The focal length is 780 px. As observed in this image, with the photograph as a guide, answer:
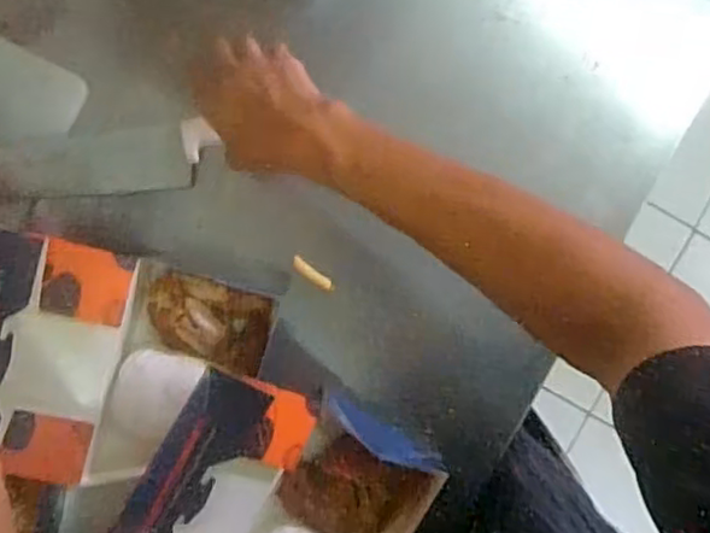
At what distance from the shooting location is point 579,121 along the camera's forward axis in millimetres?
629

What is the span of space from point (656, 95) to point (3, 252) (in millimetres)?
502

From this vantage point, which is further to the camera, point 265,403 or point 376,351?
point 376,351

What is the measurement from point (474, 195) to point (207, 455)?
0.249m

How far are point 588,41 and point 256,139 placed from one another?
28.9 centimetres

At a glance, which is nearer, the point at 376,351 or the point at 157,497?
the point at 157,497

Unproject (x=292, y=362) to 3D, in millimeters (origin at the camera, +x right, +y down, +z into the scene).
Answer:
(-50, 77, 632)

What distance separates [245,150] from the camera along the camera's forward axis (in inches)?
21.04

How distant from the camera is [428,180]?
0.445 metres

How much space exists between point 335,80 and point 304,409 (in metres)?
0.281

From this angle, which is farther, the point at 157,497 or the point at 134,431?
the point at 134,431

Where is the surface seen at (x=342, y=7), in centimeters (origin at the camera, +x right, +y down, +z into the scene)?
(-1.0, -21.8, 65.7)

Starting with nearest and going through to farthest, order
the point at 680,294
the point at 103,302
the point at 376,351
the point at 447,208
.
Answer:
the point at 680,294
the point at 447,208
the point at 103,302
the point at 376,351

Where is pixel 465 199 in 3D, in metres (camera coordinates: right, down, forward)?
(0.061, -0.037, 0.434)

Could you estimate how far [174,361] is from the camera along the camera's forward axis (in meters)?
0.587

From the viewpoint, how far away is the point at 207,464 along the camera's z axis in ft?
1.722

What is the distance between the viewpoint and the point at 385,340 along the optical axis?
0.649 metres

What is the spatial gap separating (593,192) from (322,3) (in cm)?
27.3

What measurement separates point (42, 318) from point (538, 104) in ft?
1.361

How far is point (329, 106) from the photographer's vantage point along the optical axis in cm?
49.3

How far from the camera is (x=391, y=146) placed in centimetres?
45.8

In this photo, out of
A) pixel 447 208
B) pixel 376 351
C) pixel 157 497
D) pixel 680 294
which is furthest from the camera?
pixel 376 351

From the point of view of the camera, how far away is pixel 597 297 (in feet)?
1.299
